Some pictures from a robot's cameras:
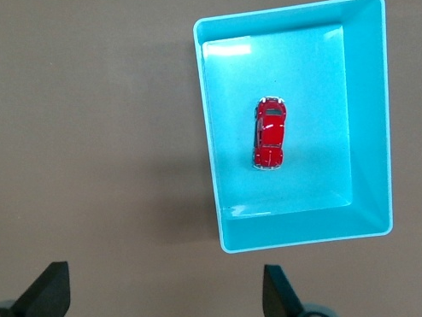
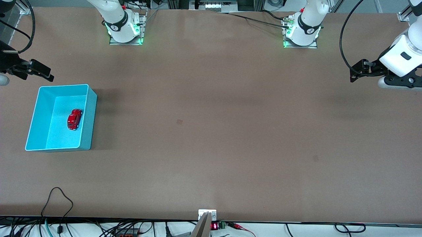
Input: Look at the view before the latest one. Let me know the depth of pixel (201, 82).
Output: Approximately 43.2 centimeters
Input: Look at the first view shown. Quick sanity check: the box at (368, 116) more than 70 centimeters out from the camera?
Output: No
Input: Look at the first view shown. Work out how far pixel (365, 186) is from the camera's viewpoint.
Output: Approximately 52.0 centimeters
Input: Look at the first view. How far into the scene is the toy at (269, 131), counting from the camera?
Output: Approximately 50.6 centimeters
